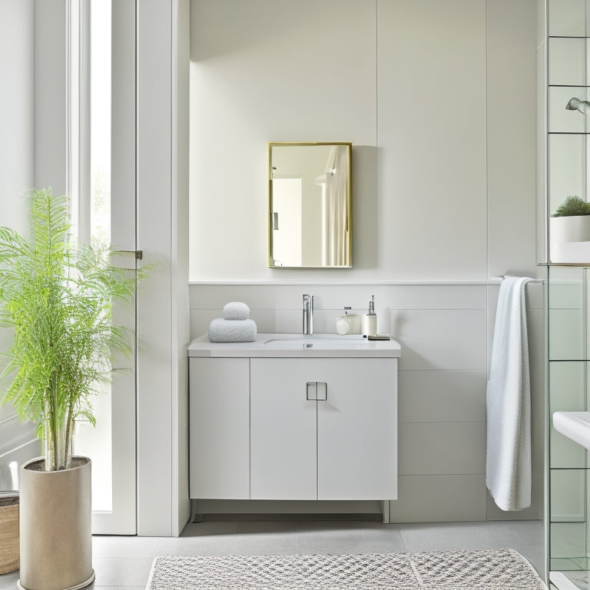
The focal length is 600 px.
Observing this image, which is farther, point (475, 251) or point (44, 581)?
point (475, 251)

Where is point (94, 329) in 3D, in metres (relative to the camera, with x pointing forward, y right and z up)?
(2.21, -0.74, -0.13)

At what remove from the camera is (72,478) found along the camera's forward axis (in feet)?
6.80

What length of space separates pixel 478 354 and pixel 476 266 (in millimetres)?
414

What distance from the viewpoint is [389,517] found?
276 centimetres

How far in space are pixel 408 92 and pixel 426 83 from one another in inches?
3.8

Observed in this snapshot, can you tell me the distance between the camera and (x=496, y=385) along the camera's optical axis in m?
2.68

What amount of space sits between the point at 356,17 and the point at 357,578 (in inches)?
96.1

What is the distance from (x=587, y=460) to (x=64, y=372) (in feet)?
5.83

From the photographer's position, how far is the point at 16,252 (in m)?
2.30

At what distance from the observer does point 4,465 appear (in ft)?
7.73

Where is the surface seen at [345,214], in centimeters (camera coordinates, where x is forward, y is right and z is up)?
(287, 24, 38)

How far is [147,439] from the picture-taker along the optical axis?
250 centimetres

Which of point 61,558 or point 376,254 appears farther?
point 376,254

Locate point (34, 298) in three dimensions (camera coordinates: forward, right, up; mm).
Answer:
(2064, -891, -12)

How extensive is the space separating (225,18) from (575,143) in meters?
1.75

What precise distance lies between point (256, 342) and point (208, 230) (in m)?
0.61

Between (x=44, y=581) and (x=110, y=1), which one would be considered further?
(x=110, y=1)

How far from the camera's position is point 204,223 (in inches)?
115

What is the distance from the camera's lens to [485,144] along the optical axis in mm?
2859

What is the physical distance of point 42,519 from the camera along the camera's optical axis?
2.03 m
